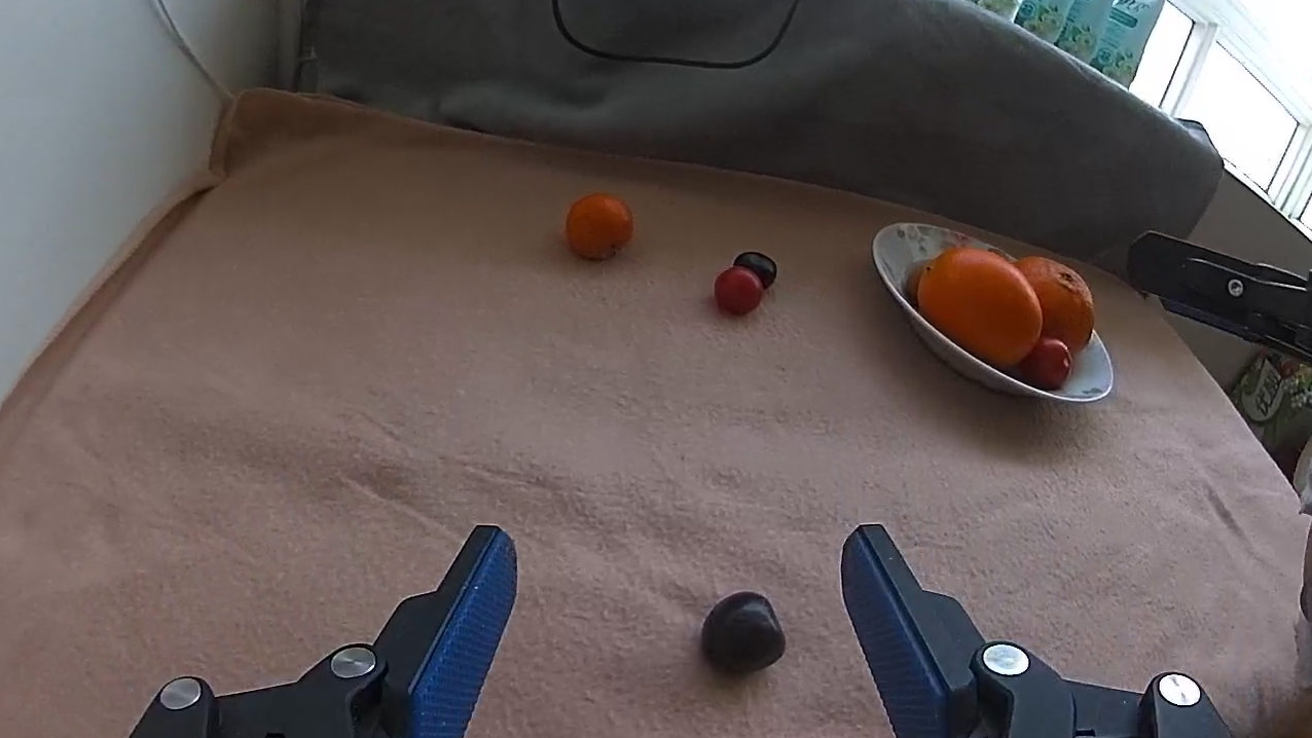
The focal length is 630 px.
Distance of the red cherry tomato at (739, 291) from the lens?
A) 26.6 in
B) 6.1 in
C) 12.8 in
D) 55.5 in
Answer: C
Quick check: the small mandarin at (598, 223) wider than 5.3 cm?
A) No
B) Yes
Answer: A
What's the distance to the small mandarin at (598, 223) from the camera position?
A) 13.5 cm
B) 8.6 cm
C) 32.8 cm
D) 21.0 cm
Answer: C
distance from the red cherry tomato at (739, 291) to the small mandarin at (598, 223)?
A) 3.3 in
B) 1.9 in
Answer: A
